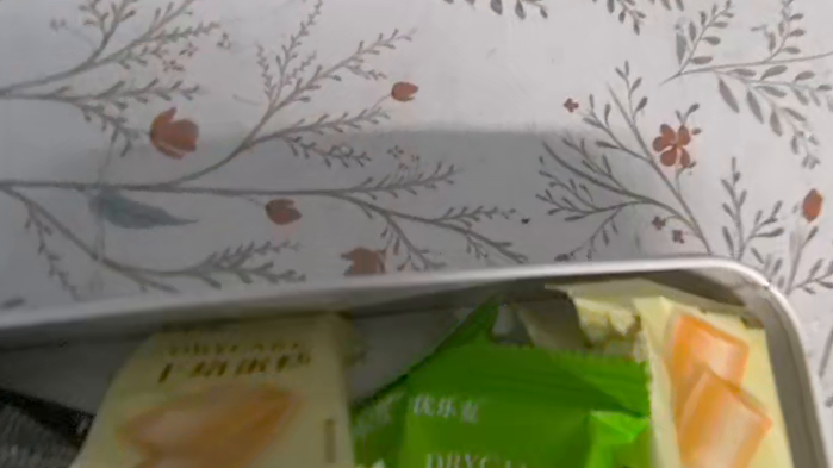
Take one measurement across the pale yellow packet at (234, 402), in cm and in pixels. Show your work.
Actual span ≈ 4.5 cm
Opposite edges: (93, 421), (346, 388)
Span in pixels = √((346 - 93)² + (421 - 388)²) = 255 px
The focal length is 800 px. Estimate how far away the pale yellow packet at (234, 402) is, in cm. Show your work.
Depth = focal length · actual span / span in pixels = 800 · 4.5 / 255 = 14.1 cm
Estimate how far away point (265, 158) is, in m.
0.201
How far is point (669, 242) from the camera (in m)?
0.227
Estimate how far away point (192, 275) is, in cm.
19.0
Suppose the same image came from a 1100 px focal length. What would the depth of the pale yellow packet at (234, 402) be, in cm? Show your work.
Depth = focal length · actual span / span in pixels = 1100 · 4.5 / 255 = 19.4 cm
